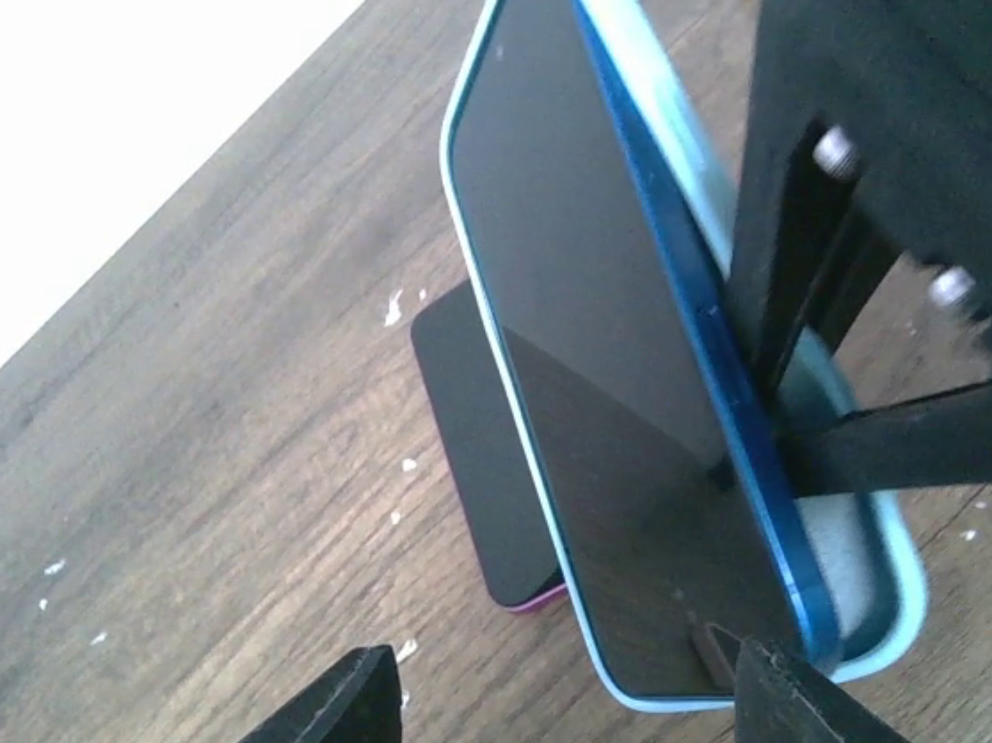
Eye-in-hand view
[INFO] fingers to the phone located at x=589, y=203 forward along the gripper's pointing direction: 0.066 metres
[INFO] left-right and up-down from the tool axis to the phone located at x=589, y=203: right by 0.004 metres, then up by 0.055 metres
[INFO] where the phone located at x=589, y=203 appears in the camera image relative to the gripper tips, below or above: above
